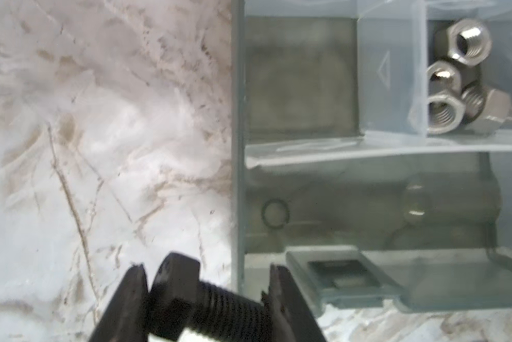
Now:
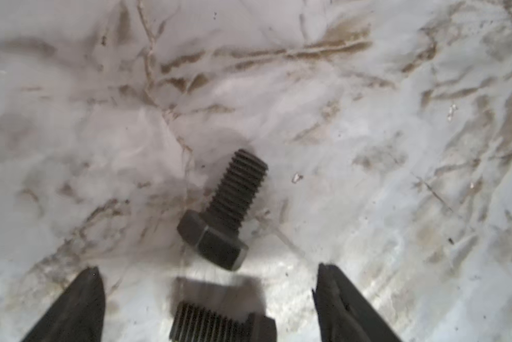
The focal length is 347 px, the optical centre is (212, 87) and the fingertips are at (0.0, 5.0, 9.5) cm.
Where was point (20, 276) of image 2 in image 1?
out of view
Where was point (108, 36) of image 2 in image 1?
[68, 297]
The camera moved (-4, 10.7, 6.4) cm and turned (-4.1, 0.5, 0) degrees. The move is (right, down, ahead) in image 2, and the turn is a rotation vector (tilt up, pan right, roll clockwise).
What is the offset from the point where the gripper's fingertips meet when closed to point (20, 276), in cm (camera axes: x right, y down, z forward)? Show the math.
Match in image 1: out of view, so can't triangulate
Depth by eye ≈ 12.2 cm
Right of the camera ≈ -6.7 cm
Down from the camera ≈ 6.2 cm
Offset = (right, down, depth) - fingertips = (-6.7, 6.2, 12.2) - (0.0, 5.0, 9.5) = (-6.7, 1.2, 2.7) cm
Between the fingers? no
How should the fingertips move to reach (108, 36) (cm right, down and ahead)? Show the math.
Match in image 1: (68, 297)
Lens distortion: small, but non-square pixels can throw off triangulation
Depth by eye ≈ 12.4 cm
Right of the camera = (x - centre x) × depth / focal length = (108 - 212) × 12.4 / 347 = -3.7 cm
Down from the camera = (y - centre y) × depth / focal length = (36 - 87) × 12.4 / 347 = -1.8 cm
Offset = (right, down, depth) - fingertips = (-3.7, -1.8, 12.4) - (0.0, 5.0, 9.5) = (-3.7, -6.8, 2.9) cm
Between the fingers? no
